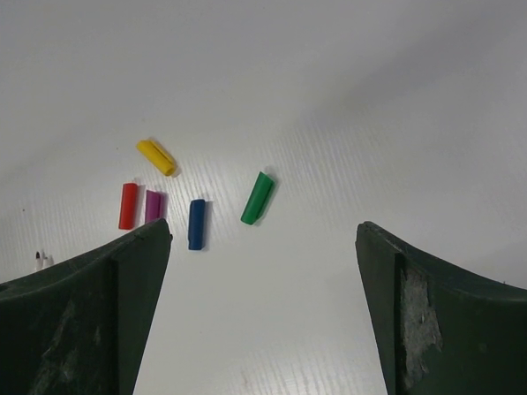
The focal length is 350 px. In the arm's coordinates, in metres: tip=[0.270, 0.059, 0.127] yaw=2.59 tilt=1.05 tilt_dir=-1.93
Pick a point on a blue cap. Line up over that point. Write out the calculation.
Blue cap: at (197, 209)
Going straight down, the gripper lands at: (323, 229)
Offset right in the image ≈ -0.102 m
Offset up in the image ≈ 0.016 m
Image right, in the arm's axes = (cos(yaw), sin(yaw)) = (cos(2.59), sin(2.59)) = (-0.852, 0.524)
Image up, in the arm's axes = (-sin(yaw), cos(yaw)) = (-0.524, -0.852)
Move = offset right × image right + offset up × image up = -0.102 × (-0.852, 0.524) + 0.016 × (-0.524, -0.852) = (0.079, -0.067) m
Goal = tip + move = (0.270, 0.059) + (0.079, -0.067) = (0.349, -0.008) m
Distance to move = √(0.079² + (-0.067)²) = 0.104 m
Lined up before moving (within 0.02 m)? 0.104 ≥ 0.02, so no
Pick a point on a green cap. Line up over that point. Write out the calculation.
Green cap: at (264, 186)
Going straight down, the gripper lands at: (323, 229)
Offset right in the image ≈ -0.043 m
Offset up in the image ≈ 0.033 m
Image right, in the arm's axes = (cos(yaw), sin(yaw)) = (cos(2.59), sin(2.59)) = (-0.852, 0.524)
Image up, in the arm's axes = (-sin(yaw), cos(yaw)) = (-0.524, -0.852)
Move = offset right × image right + offset up × image up = -0.043 × (-0.852, 0.524) + 0.033 × (-0.524, -0.852) = (0.019, -0.051) m
Goal = tip + move = (0.270, 0.059) + (0.019, -0.051) = (0.289, 0.008) m
Distance to move = √(0.019² + (-0.051)²) = 0.054 m
Lined up before moving (within 0.02 m)? 0.054 ≥ 0.02, so no
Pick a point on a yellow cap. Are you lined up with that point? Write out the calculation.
Yellow cap: at (148, 148)
Going straight down, the gripper lands at: (323, 229)
Offset right in the image ≈ -0.152 m
Offset up in the image ≈ 0.071 m
Image right, in the arm's axes = (cos(yaw), sin(yaw)) = (cos(2.59), sin(2.59)) = (-0.852, 0.524)
Image up, in the arm's axes = (-sin(yaw), cos(yaw)) = (-0.524, -0.852)
Move = offset right × image right + offset up × image up = -0.152 × (-0.852, 0.524) + 0.071 × (-0.524, -0.852) = (0.092, -0.140) m
Goal = tip + move = (0.270, 0.059) + (0.092, -0.140) = (0.362, -0.081) m
Distance to move = √(0.092² + (-0.140)²) = 0.168 m
Lined up (within 0.02 m)? 0.168 ≥ 0.02, so no
